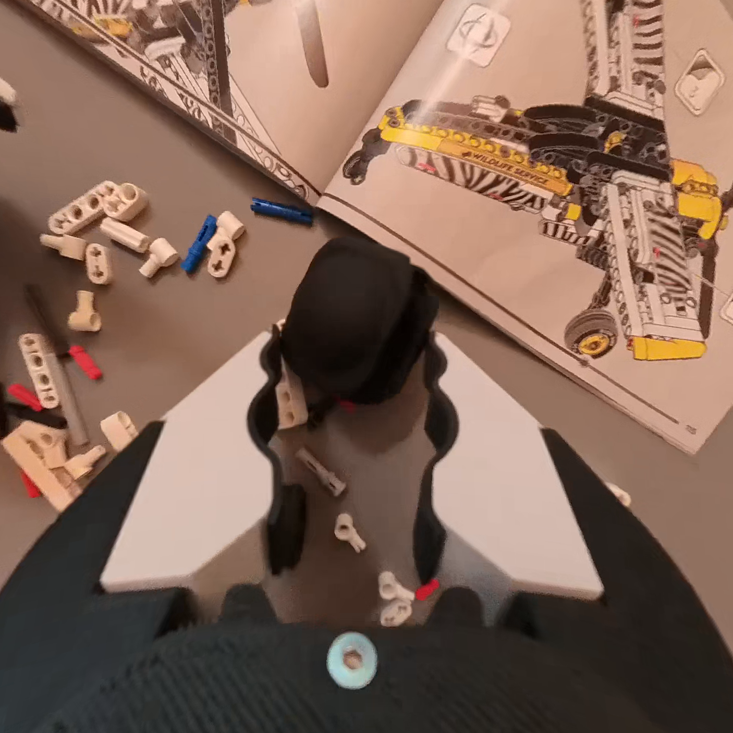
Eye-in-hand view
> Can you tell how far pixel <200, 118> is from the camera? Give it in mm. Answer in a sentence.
Seen from the camera, pixel <200, 118> lies at a depth of 143 mm.
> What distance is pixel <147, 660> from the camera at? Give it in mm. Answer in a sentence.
From the lens, pixel <147, 660> is about 49 mm away.
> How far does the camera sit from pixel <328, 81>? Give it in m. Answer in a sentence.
Along the camera's viewing axis, pixel <328, 81> is 0.143 m out.
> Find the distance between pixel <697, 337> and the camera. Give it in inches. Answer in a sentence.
Pixel <697, 337> lies at roughly 6.7 in from the camera.
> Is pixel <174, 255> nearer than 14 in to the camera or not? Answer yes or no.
Yes.
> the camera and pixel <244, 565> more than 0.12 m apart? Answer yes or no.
No.
